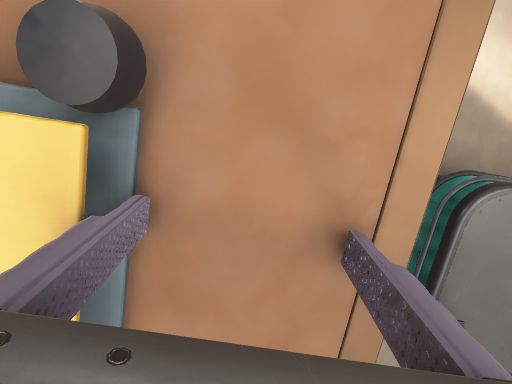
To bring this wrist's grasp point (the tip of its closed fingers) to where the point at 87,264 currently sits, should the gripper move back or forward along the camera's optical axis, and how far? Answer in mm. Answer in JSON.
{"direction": "back", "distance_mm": 83}

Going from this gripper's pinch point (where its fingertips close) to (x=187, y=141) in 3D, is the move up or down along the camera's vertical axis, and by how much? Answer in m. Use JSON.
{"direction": "up", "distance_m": 0.057}

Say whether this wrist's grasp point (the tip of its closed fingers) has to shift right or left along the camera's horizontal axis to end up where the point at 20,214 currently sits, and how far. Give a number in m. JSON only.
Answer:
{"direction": "left", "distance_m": 0.108}

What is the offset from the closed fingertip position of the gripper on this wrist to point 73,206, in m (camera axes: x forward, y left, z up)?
(-0.051, 0.085, 0.018)

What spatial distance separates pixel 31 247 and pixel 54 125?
0.06 meters

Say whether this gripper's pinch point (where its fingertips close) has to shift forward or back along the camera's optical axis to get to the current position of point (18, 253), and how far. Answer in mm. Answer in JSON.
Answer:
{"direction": "back", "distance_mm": 49}

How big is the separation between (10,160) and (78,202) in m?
0.03

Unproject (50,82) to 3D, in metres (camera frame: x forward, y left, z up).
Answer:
(0.141, 0.091, 0.049)

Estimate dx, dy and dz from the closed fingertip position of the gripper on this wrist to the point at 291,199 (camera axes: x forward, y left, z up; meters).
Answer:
(0.002, -0.028, 0.020)

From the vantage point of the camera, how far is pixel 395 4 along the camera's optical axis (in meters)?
0.18

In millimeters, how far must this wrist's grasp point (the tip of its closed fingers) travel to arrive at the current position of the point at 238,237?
12

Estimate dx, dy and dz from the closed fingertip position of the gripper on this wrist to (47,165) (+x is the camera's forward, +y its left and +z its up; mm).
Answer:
(-58, 93, 38)

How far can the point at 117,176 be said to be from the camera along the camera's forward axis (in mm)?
194

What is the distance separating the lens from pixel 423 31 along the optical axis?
184mm

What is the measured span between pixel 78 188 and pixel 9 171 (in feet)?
0.10

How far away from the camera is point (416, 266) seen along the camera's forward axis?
0.94 metres

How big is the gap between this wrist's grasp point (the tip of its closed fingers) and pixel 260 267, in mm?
32

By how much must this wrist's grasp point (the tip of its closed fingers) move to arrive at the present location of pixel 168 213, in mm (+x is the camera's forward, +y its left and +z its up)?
(3, 53, 11)

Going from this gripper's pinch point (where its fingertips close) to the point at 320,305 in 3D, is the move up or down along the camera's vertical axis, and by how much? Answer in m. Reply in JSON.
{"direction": "down", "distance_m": 0.057}

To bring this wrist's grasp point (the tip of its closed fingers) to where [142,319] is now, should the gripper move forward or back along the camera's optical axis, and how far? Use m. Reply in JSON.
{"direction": "forward", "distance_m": 0.023}
